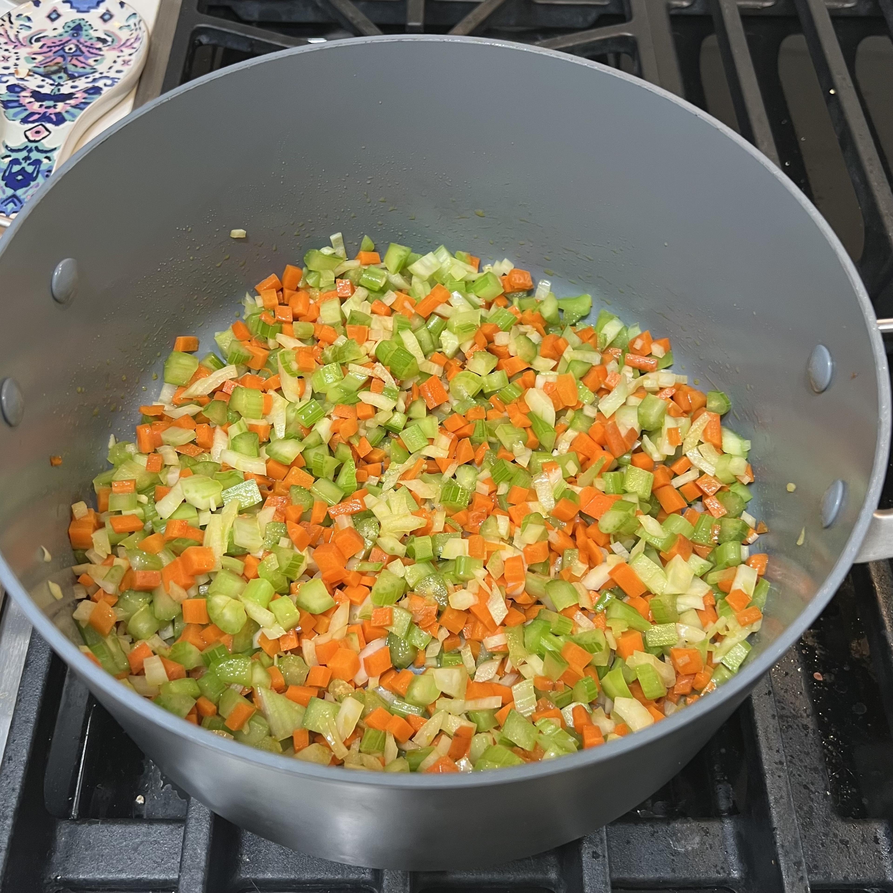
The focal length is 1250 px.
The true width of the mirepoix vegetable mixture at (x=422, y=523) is 9.6 in.
